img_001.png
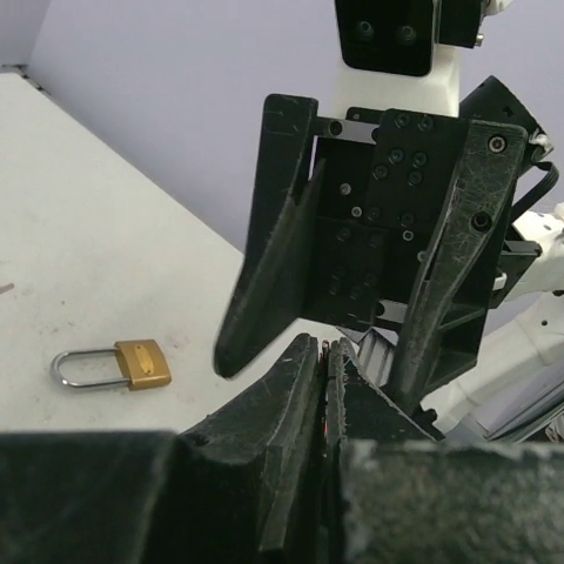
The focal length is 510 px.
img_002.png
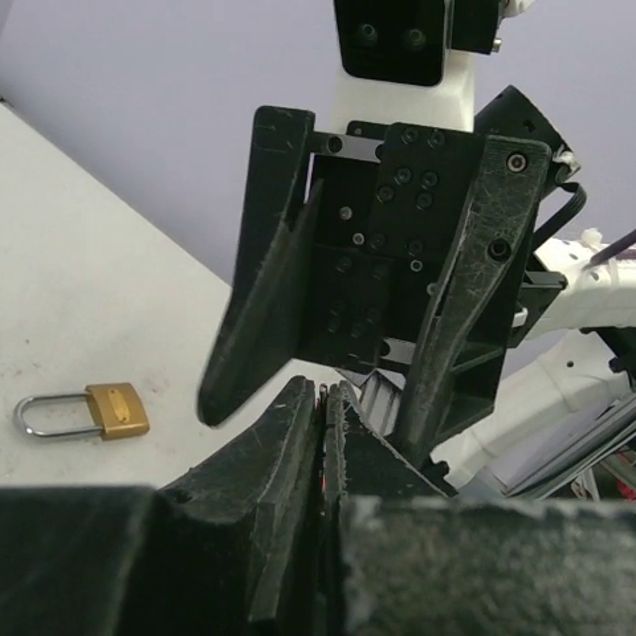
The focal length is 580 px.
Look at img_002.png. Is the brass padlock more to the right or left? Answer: left
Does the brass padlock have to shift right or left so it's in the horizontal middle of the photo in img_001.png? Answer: right
